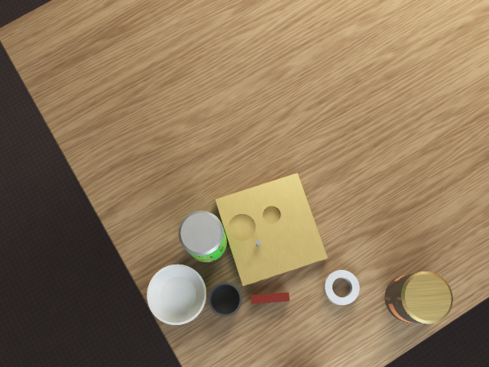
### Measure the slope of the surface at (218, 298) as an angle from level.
Around 0 degrees

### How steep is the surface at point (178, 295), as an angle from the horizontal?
Around 0 degrees

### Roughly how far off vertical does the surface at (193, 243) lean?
Around 90 degrees

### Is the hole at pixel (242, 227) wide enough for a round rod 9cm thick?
No

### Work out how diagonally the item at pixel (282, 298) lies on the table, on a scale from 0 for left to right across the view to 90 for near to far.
Around 4 degrees

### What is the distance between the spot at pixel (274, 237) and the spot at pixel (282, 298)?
Around 10cm

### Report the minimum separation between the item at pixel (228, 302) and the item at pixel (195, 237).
Around 4cm

